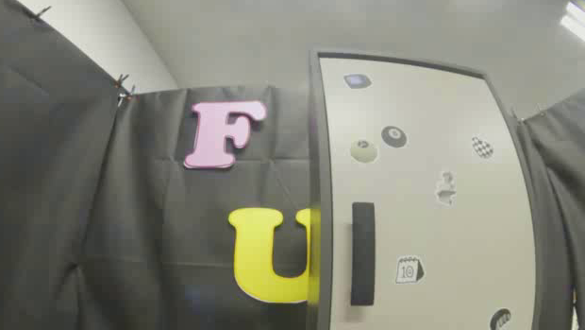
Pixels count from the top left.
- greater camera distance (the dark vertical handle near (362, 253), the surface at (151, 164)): the surface at (151, 164)
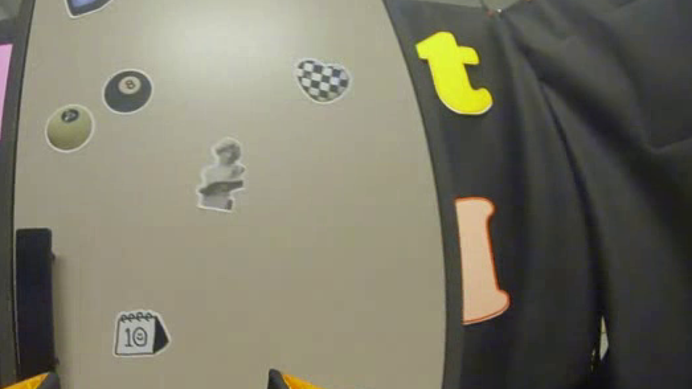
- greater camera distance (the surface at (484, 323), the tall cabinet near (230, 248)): the surface at (484, 323)
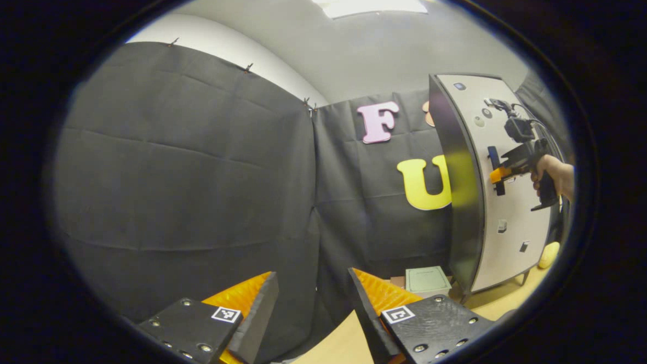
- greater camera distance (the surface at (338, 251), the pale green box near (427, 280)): the surface at (338, 251)
